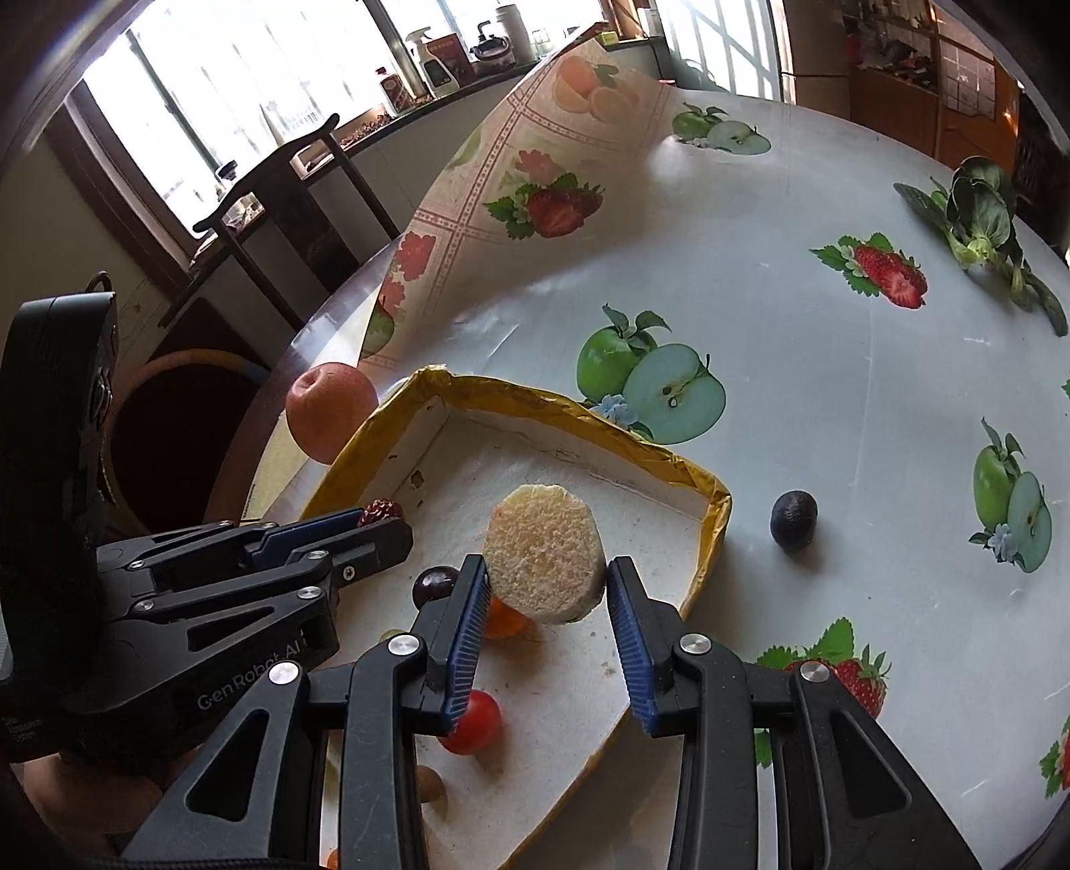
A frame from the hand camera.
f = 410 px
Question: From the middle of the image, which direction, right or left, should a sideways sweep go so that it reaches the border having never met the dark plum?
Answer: left

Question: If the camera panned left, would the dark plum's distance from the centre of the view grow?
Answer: yes

